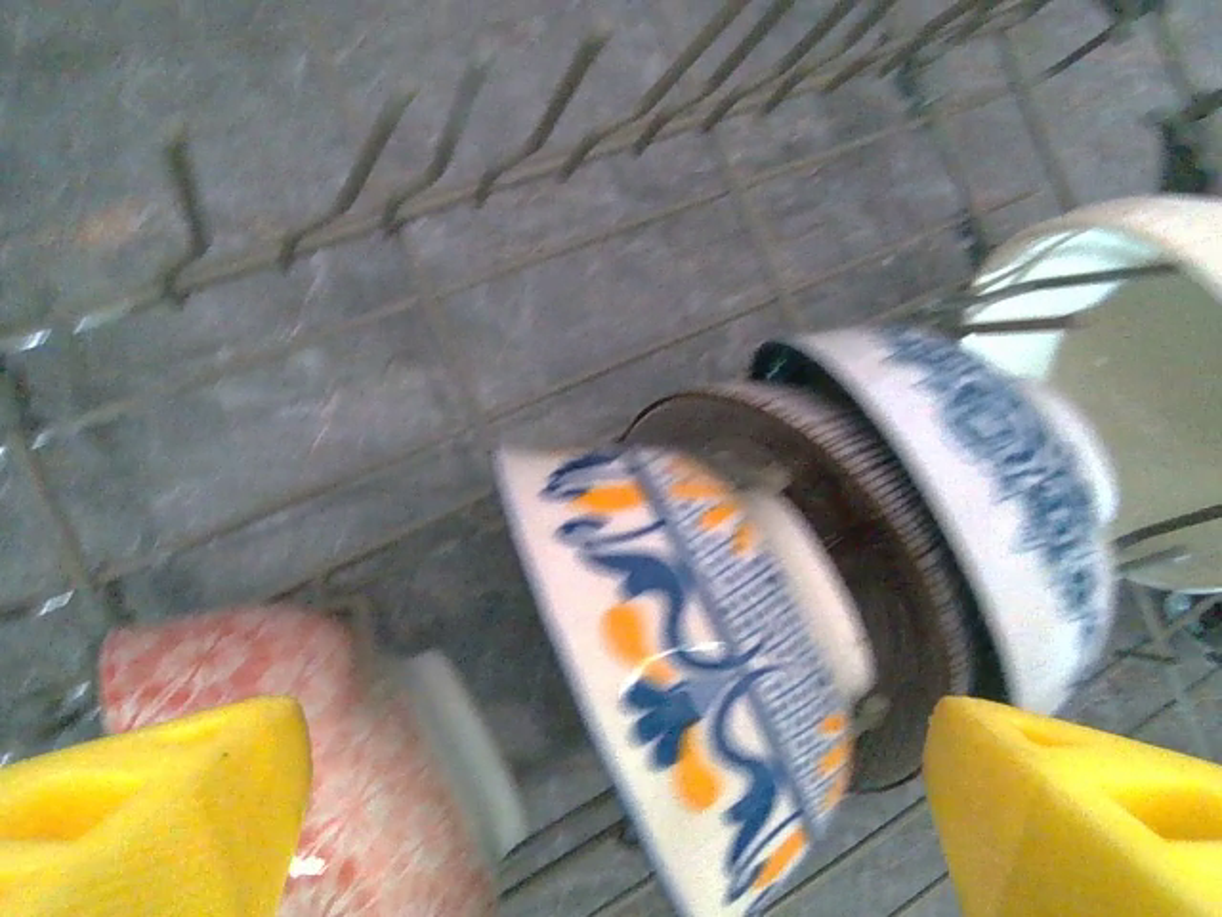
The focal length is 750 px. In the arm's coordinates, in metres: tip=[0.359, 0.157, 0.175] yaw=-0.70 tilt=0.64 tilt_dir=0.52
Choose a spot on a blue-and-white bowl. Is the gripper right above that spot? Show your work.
Blue-and-white bowl: at (694, 660)
Going straight down, the gripper lands at: (587, 703)
Error right in the image ~ 0.019 m
Error up in the image ~ 0.005 m
Image right, in the arm's axes = (cos(yaw), sin(yaw)) = (cos(-0.70), sin(-0.70)) = (0.765, -0.644)
Image up, in the arm's axes = (-sin(yaw), cos(yaw)) = (0.644, 0.765)
Move = error right * image right + error up * image up = 0.019 * (0.765, -0.644) + 0.005 * (0.644, 0.765) = (0.018, -0.008) m
Goal = tip + move = (0.359, 0.157) + (0.018, -0.008) = (0.377, 0.149) m
Distance to move = sqrt(0.018**2 + (-0.008)**2) = 0.01970 m
Lined up (within 0.02 m)? 0.01970 < 0.02, so yes
